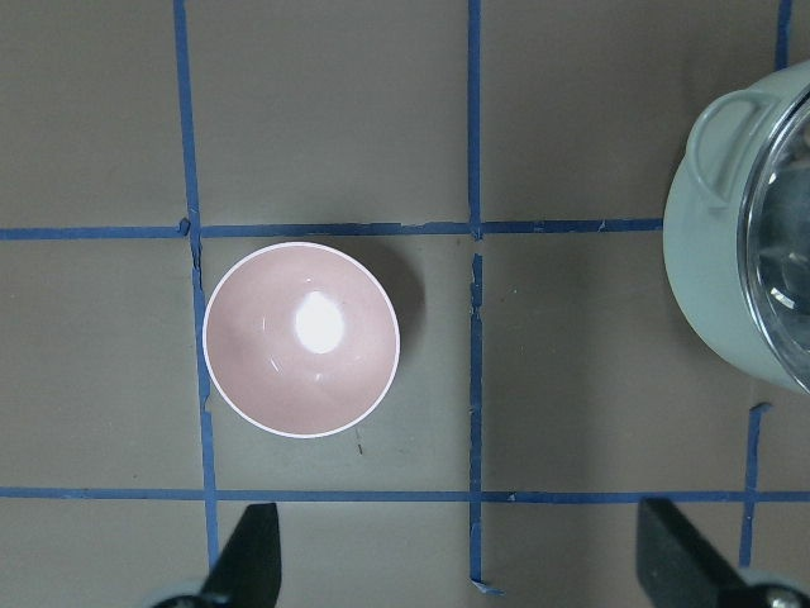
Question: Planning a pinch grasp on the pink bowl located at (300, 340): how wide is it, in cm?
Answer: Around 14.9 cm

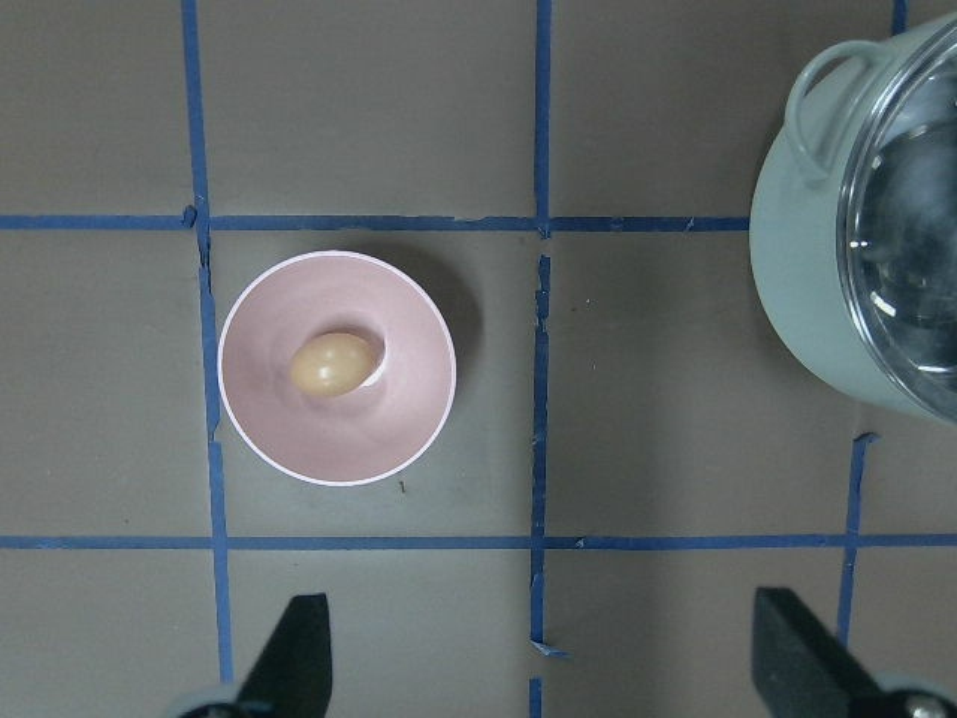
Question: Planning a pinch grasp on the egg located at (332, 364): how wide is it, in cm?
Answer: Around 5.6 cm

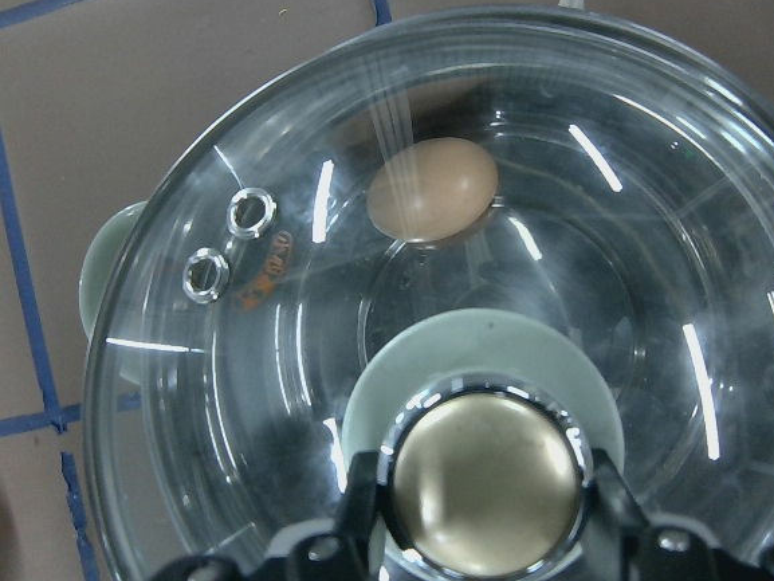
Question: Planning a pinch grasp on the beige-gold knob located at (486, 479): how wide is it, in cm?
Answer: Around 4.1 cm

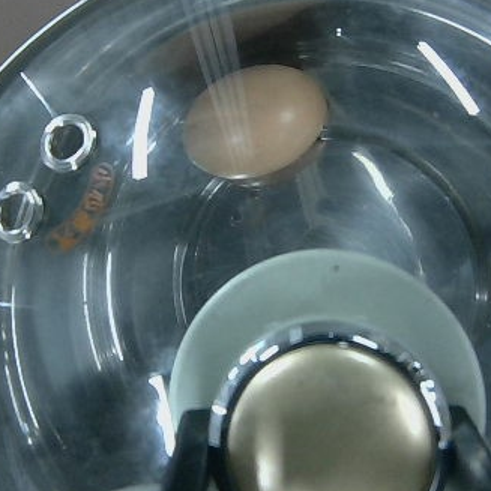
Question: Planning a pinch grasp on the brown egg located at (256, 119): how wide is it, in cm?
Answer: Around 5.5 cm

